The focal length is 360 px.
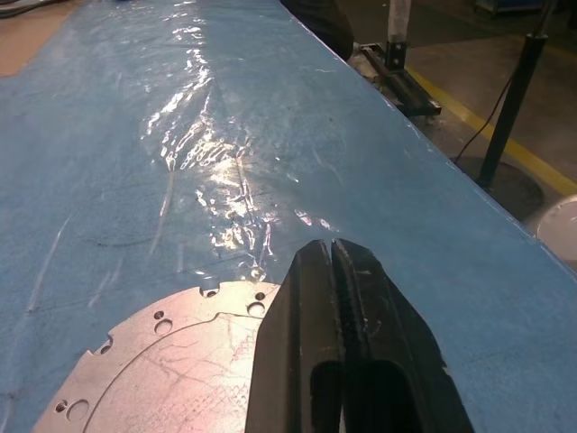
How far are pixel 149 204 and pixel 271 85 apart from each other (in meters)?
0.174

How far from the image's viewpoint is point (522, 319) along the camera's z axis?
0.140 metres

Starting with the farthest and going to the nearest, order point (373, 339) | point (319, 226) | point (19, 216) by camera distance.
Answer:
1. point (19, 216)
2. point (319, 226)
3. point (373, 339)

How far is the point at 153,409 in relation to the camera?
0.402 feet

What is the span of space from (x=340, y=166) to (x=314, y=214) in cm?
4.7

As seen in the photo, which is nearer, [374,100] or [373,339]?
[373,339]

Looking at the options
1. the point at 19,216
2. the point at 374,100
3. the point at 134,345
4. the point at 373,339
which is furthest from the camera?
the point at 374,100

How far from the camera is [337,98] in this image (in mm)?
293

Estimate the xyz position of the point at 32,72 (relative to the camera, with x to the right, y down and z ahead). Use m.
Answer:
(-0.299, -0.170, 0.407)

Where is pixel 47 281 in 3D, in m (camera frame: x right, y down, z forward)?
(-0.119, 0.031, 0.172)

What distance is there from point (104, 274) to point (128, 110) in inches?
7.42

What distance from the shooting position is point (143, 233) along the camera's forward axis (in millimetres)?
193

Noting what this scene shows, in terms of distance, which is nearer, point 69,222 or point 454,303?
point 454,303

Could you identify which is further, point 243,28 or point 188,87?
point 243,28

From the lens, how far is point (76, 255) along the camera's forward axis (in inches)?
7.22

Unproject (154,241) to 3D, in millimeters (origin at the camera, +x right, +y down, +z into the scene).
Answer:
(-71, 12, 187)

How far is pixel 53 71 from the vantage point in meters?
0.404

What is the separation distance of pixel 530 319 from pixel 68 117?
0.361 meters

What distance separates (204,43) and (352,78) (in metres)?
0.206

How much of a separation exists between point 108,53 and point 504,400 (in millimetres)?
502

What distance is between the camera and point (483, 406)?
0.118 meters

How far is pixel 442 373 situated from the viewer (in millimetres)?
60

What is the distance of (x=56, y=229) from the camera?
0.657ft
